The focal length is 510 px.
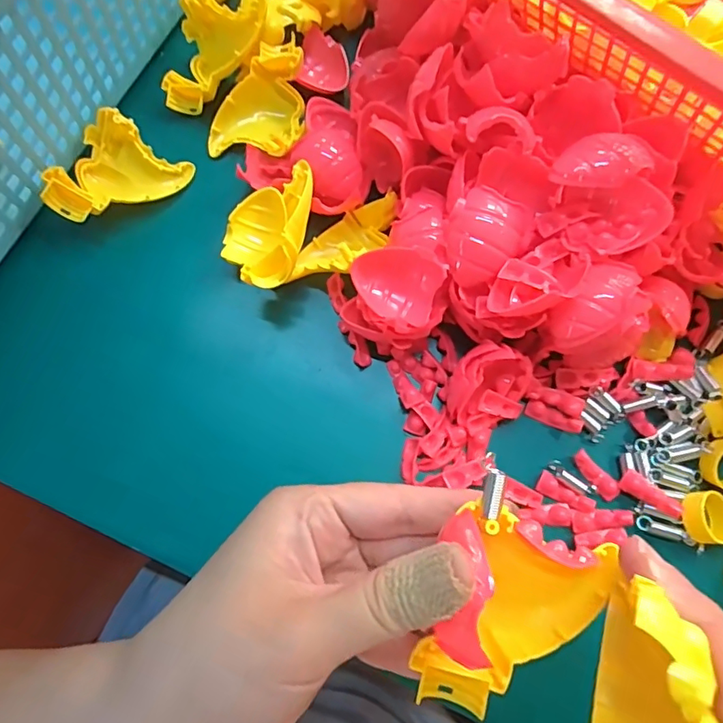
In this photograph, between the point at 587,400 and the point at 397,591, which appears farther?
the point at 587,400

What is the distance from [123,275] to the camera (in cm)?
35.7

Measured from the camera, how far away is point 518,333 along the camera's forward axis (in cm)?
24.7

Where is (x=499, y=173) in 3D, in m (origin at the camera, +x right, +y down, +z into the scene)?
(0.067, -0.091, 0.246)

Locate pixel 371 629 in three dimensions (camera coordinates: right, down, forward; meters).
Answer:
(0.003, 0.082, 0.155)

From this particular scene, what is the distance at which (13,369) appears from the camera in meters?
0.33

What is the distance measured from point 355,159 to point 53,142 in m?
0.17

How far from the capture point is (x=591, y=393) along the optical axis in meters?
0.27

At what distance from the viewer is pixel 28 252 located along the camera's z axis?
0.30 m

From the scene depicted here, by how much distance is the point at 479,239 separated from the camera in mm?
245

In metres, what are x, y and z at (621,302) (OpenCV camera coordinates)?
(0.116, -0.026, 0.227)

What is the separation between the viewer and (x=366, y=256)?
254mm

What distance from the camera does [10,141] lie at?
0.847 feet

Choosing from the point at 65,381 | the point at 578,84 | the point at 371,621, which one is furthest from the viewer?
the point at 65,381

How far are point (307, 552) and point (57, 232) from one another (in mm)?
253

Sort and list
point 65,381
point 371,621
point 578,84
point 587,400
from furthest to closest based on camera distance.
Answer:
1. point 65,381
2. point 587,400
3. point 578,84
4. point 371,621

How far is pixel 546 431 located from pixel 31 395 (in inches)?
13.17

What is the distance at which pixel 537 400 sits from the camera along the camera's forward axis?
0.906ft

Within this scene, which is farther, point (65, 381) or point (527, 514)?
point (65, 381)

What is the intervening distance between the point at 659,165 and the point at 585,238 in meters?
0.04

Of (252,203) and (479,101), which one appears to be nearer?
(479,101)

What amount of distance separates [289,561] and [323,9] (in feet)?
1.07

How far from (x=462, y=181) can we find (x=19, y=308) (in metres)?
0.27
